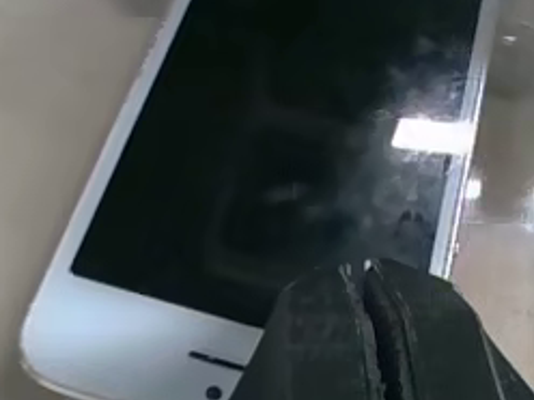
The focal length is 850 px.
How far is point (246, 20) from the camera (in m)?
0.137
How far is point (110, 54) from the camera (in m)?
0.157
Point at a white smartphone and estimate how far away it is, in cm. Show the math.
Pixel: (291, 138)
Opposite edges: (134, 86), (455, 233)
Apparent span = sqrt((455 - 134)**2 + (233 - 86)**2) = 353 px
Physical span ~ 5.3 cm
Distance from the camera = focal length * physical span / apparent span = 850 * 5.3 / 353 = 12.8 cm
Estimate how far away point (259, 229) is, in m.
0.119
